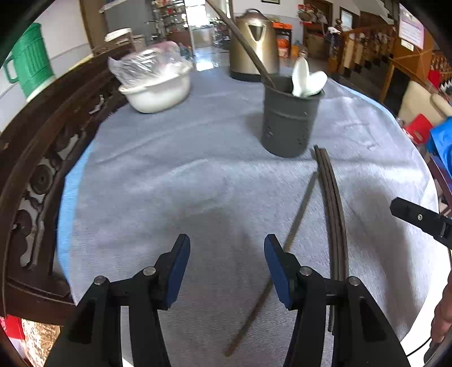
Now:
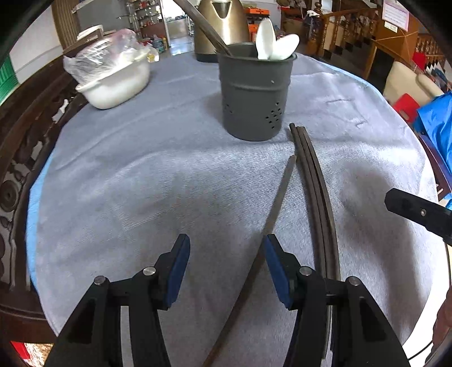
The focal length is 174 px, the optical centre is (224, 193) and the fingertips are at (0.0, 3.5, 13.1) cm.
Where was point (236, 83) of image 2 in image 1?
[277, 112]
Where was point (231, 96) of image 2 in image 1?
[272, 121]
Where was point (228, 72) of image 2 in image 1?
[271, 102]
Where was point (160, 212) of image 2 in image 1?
[211, 210]
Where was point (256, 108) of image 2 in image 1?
[291, 132]
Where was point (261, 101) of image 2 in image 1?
[296, 128]
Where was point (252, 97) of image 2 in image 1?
[290, 124]
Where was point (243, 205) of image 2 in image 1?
[277, 207]
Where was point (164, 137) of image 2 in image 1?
[210, 147]
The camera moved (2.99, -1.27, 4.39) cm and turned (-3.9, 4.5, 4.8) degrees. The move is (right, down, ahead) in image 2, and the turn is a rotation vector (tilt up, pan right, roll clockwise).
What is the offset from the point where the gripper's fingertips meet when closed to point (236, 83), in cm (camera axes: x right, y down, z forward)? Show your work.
Match in image 1: (277, 112)
Lens distortion: too large to triangulate
Estimated depth ≈ 13.0 cm
Right of the camera ≈ 1.0 cm
Down from the camera ≈ -9.6 cm
Offset = (right, down, depth) - fingertips = (1.0, -9.6, 13.0) - (0.0, 3.5, 13.1) = (1.0, -13.1, -0.1) cm
Between the fingers? no
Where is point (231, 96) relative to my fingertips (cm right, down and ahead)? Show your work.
Match in image 1: (272, 121)
Lens distortion: too large to triangulate
Estimated depth ≈ 14.7 cm
Right of the camera ≈ 0.6 cm
Down from the camera ≈ -9.2 cm
Offset = (right, down, depth) - fingertips = (0.6, -9.2, 14.7) - (0.0, 3.5, 13.1) = (0.6, -12.7, 1.6) cm
Between the fingers? no
